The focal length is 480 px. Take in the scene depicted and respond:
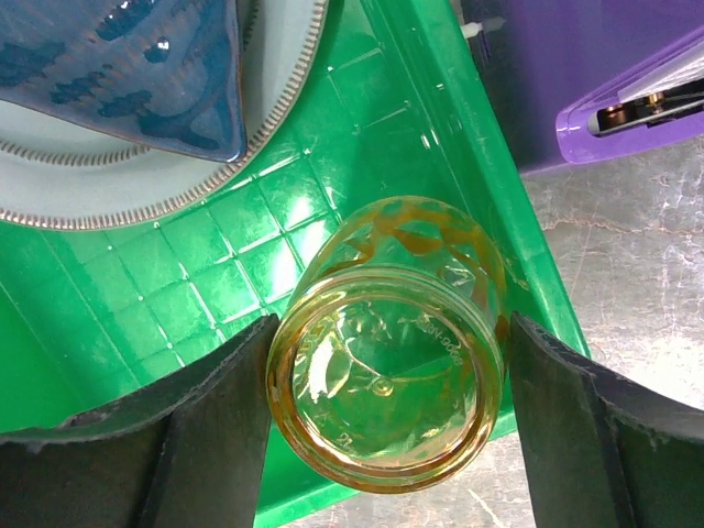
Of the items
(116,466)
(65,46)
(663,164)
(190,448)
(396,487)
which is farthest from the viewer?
(663,164)

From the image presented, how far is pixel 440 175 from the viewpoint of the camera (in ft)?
0.699

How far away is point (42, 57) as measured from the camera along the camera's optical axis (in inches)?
7.11

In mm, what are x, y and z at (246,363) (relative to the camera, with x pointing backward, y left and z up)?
(-111, 24, -23)

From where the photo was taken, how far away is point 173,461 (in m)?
0.076

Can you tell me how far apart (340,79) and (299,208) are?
0.060 meters

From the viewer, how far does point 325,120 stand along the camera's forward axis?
8.38 inches

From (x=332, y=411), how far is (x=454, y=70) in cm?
11.1

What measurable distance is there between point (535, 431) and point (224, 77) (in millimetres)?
158

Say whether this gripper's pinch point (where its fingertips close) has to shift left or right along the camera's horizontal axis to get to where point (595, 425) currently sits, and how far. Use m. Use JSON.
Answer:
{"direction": "right", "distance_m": 0.028}

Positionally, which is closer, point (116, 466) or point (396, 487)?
point (116, 466)

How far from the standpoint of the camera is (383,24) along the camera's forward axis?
7.84 inches

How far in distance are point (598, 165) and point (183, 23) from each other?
182 mm

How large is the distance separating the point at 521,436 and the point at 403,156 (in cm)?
13.2

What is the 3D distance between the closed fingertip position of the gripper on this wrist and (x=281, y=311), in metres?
0.100

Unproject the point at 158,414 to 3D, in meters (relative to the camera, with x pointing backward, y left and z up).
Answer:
(-0.078, 0.030, -0.024)

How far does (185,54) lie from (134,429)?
0.149 metres

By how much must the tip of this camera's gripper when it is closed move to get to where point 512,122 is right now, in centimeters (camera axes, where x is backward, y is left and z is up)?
(-2.8, -4.8, 7.4)

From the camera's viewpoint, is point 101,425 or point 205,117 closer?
point 101,425

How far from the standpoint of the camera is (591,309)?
0.225 m

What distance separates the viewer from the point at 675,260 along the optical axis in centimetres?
21.5

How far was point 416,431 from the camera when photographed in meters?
0.128

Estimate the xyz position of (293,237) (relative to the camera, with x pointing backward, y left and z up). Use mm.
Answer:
(-227, 27, 13)

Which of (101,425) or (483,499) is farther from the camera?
(483,499)

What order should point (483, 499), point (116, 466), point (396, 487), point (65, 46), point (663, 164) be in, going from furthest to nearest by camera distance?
point (483, 499)
point (663, 164)
point (65, 46)
point (396, 487)
point (116, 466)

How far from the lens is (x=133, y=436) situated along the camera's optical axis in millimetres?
67

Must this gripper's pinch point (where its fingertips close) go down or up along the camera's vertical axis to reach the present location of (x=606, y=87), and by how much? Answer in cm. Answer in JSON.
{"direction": "up", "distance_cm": 6.6}
